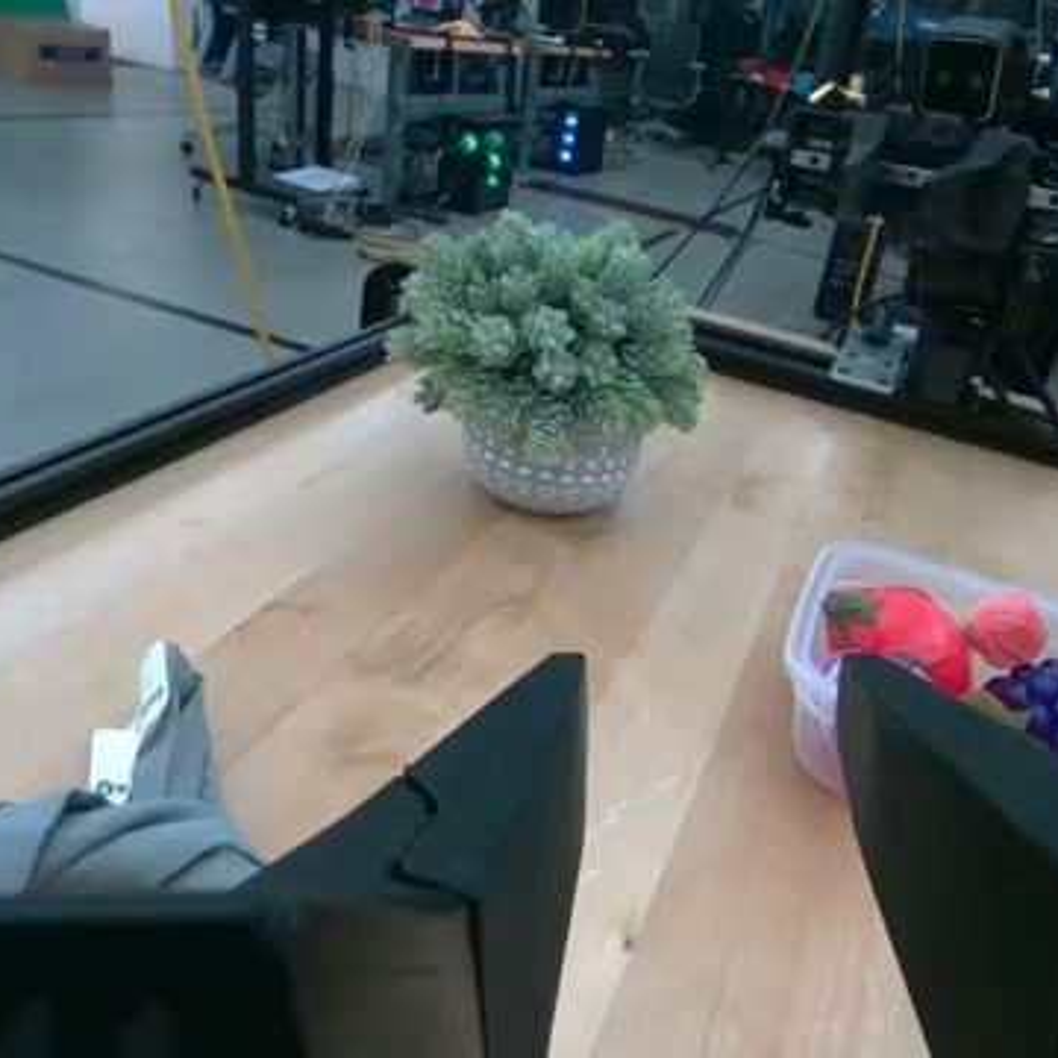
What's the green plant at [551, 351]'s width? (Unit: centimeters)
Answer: About 13.3 centimeters
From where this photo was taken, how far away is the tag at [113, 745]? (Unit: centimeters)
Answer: About 29.9 centimeters
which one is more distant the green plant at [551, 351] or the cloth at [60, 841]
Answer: The green plant
